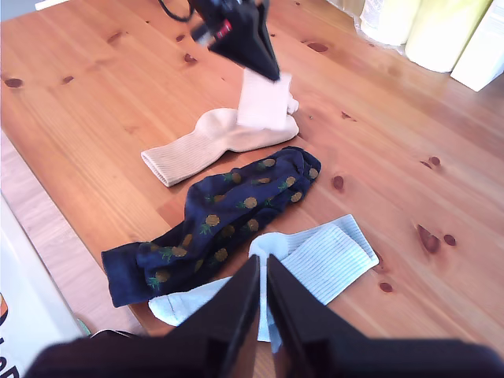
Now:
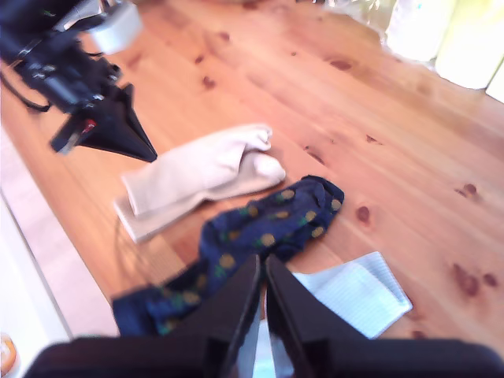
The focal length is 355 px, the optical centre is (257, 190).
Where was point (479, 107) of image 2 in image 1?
[444, 89]
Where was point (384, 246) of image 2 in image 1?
[356, 210]
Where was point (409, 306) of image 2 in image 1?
[377, 261]
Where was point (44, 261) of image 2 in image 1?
[30, 225]
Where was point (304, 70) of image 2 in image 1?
[283, 51]
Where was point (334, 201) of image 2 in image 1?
[312, 169]
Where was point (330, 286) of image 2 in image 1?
[307, 244]
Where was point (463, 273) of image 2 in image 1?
[426, 234]
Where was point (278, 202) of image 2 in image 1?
[260, 170]
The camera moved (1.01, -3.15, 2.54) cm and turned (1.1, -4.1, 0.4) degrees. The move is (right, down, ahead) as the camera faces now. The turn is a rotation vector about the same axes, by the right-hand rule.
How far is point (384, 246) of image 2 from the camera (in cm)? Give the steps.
Match in image 1: (356, 210)
Lens distortion: small
With the camera's turn undone = (356, 210) rotated by (-1.1, 4.1, -0.4) degrees = (384, 217)
Shift in y = 217 − 246 = -29 px
Pixels from centre = 217 − 190 = 27 px
Depth = (focal length × move down − pixels from centre × move ahead) / shift = (355 × (-3.15) − 27 × 2.54) / (-29) = (-1118.25 − 68.58) / (-29) = -1186.83 / (-29) = 40.9 cm
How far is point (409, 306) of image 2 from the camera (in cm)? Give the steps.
Match in image 1: (377, 261)
Lens distortion: small
With the camera's turn undone = (377, 261) rotated by (-1.1, 4.1, -0.4) degrees = (407, 269)
Shift in y = 269 − 306 = -37 px
Pixels from centre = 269 − 190 = 79 px
Depth = (focal length × move down − pixels from centre × move ahead) / shift = (355 × (-3.15) − 79 × 2.54) / (-37) = (-1118.25 − 200.66) / (-37) = -1318.91 / (-37) = 35.6 cm
